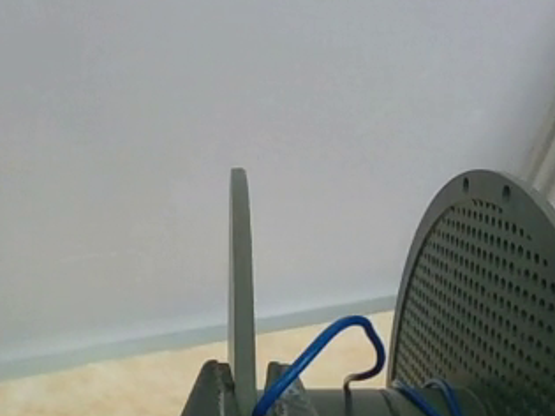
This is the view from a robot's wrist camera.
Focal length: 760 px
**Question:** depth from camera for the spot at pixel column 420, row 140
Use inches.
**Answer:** Close to 30.0 inches.

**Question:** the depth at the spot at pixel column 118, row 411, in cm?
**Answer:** Estimated at 63.0 centimeters.

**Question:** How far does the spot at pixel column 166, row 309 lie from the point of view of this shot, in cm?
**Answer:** About 73.2 centimeters.

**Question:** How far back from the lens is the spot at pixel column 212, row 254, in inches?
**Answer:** Roughly 28.4 inches.

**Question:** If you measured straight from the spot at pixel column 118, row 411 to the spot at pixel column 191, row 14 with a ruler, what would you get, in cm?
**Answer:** roughly 32.6 centimeters

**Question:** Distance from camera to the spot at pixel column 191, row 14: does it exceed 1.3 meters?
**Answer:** no

